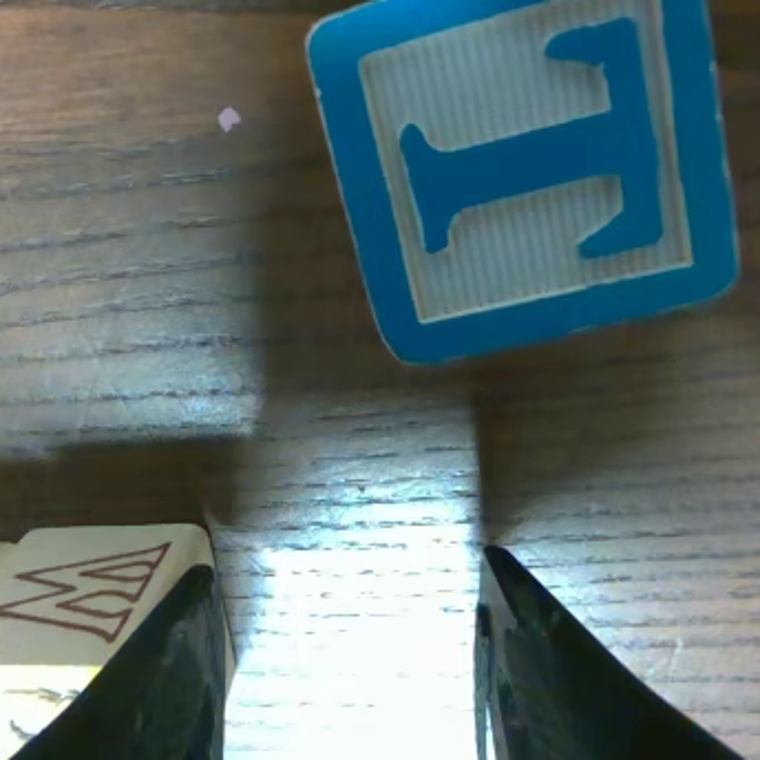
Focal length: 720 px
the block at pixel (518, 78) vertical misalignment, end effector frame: 7 centimeters up
